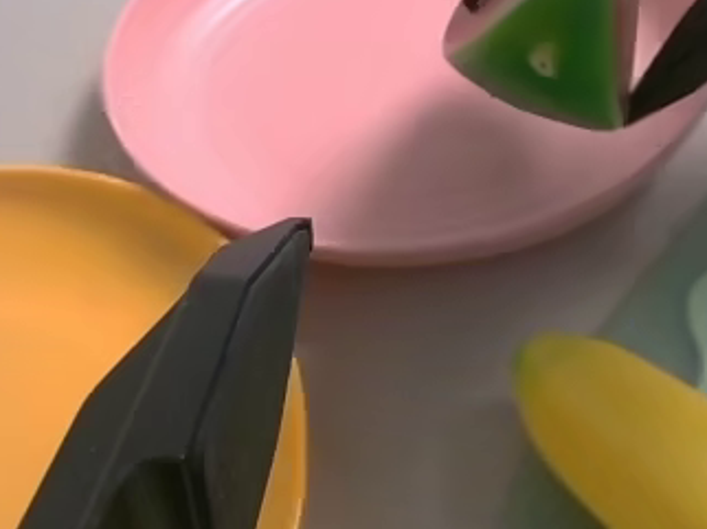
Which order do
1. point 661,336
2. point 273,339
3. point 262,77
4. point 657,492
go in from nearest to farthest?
point 273,339
point 657,492
point 661,336
point 262,77

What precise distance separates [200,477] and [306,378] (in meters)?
0.149

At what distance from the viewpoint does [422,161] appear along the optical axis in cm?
26.5

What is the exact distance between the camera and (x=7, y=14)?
0.379 m

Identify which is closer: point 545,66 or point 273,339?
point 273,339

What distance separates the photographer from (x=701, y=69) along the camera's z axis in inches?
7.72

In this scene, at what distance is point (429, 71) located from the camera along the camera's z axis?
291 mm

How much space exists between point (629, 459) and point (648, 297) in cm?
7.6

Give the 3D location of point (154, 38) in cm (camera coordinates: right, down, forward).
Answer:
(-6.8, -7.9, 31.0)

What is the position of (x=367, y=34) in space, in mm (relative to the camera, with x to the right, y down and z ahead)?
(6, -83, 311)

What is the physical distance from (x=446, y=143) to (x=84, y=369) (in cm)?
12.1

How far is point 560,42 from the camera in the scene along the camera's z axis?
18.5cm

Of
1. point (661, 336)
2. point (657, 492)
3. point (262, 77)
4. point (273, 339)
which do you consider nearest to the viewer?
point (273, 339)

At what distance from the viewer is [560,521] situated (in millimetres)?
194

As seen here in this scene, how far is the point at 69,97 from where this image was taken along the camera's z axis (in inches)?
13.06

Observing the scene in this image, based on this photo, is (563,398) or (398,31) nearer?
(563,398)

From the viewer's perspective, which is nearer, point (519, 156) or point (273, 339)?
point (273, 339)

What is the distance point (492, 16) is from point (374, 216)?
0.245ft

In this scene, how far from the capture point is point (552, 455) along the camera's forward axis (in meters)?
0.175

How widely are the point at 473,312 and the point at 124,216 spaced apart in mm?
103

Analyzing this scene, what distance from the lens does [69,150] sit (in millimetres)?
311

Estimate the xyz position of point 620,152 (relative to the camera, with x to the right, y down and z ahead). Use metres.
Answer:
(0.078, -0.033, 0.245)

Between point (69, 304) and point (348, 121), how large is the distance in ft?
0.325
